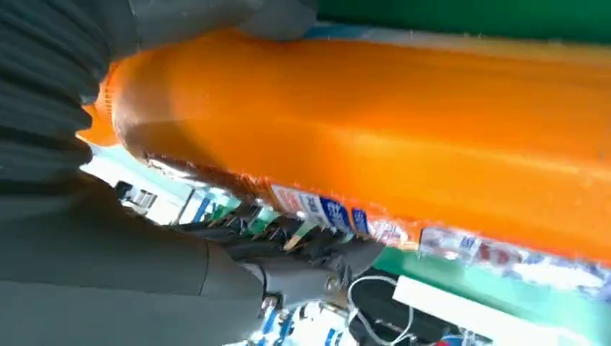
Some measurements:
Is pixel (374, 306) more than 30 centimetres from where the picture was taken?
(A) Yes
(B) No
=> A
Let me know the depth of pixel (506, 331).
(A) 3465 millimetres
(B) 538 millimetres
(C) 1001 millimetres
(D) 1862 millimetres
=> B
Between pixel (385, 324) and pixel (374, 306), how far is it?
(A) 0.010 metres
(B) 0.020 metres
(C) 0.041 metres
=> C
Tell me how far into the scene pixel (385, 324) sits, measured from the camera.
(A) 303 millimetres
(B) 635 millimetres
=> B
